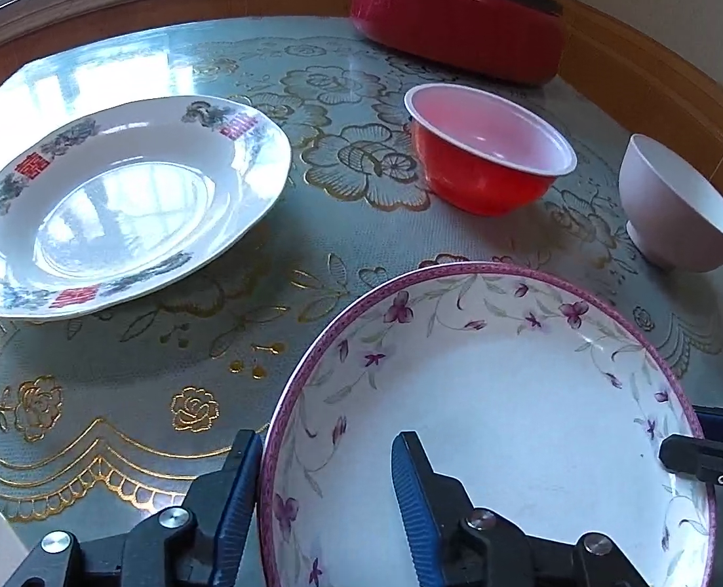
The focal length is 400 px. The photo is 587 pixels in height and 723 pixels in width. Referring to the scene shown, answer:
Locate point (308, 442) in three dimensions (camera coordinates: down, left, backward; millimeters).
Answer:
(51, 18, -131)

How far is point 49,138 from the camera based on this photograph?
20.5 cm

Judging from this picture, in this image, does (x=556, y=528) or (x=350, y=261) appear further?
(x=350, y=261)

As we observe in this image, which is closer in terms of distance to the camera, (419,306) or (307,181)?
(419,306)

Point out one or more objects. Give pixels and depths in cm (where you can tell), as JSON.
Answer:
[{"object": "white bowl", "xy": [676, 205]}, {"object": "red lidded pot", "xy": [460, 21], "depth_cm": 41.2}, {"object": "red bowl", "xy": [485, 152]}]

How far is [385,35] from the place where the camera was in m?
0.458

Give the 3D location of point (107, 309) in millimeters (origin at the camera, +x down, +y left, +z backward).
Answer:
(5, 125, -170)

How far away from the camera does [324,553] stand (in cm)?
11.1

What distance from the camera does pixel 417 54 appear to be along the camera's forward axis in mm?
457

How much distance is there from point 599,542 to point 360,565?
82 millimetres

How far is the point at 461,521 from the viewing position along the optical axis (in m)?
0.073

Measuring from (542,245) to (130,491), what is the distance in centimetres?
26.9

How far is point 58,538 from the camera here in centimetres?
5.4

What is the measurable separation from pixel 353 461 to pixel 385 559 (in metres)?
0.038

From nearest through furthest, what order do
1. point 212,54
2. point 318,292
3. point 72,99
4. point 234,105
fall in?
point 318,292, point 234,105, point 72,99, point 212,54

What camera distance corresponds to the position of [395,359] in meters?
0.162

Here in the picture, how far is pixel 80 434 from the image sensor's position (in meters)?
0.130

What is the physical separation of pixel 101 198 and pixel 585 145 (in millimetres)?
475
